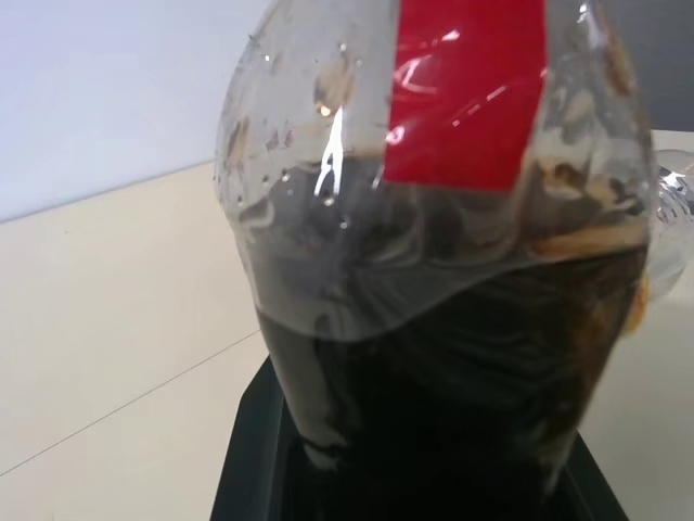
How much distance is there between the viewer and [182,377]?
8.64 inches

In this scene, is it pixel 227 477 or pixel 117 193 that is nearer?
pixel 227 477

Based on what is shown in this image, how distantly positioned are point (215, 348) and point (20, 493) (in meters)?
0.10

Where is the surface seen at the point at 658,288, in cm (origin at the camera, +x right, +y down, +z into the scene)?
(16.6, 1.4, 22.4)

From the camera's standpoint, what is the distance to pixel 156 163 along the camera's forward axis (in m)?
0.55

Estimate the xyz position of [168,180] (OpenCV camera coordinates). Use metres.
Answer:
(-0.224, -0.104, 0.537)

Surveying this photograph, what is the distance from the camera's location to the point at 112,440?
18.9 centimetres

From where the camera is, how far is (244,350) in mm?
232

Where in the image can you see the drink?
(455, 359)

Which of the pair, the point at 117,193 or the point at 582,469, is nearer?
the point at 582,469

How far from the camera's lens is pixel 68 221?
44.7cm

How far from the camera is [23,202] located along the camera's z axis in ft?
1.56

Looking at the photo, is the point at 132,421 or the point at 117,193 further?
the point at 117,193

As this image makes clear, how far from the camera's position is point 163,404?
20.5cm

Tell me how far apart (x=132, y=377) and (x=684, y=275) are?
0.988 feet

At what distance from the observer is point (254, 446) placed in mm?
61

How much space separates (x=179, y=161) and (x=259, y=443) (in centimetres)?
56.9

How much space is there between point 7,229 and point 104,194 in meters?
0.11
